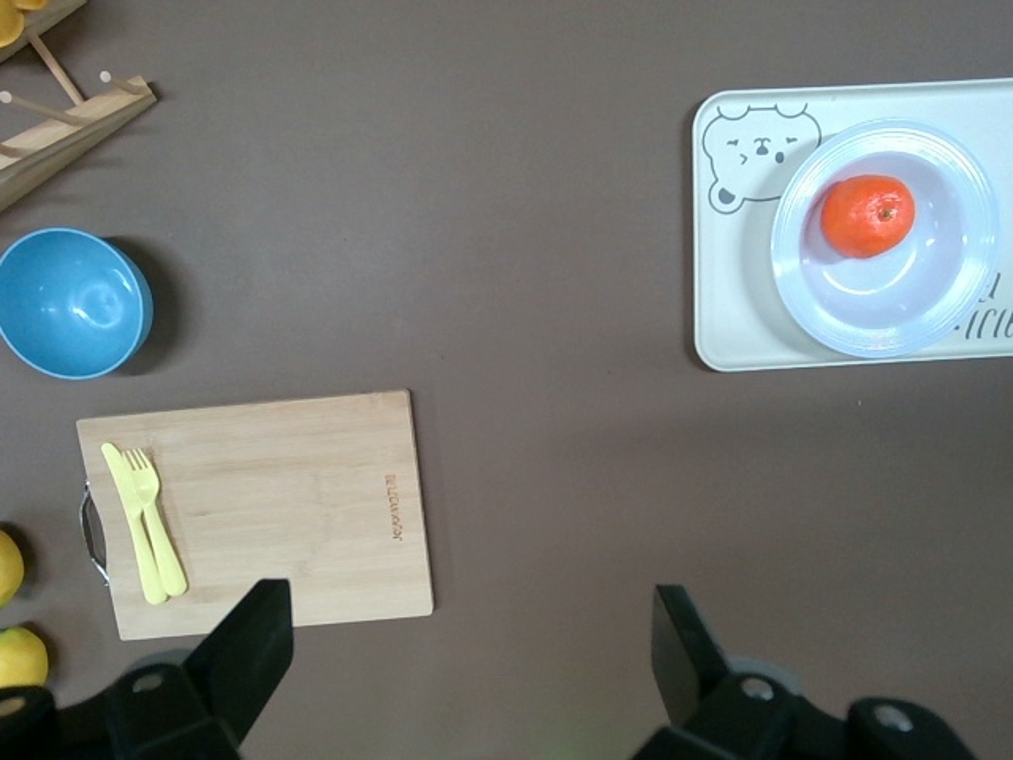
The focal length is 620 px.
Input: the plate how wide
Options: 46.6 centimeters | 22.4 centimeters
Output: 22.4 centimeters
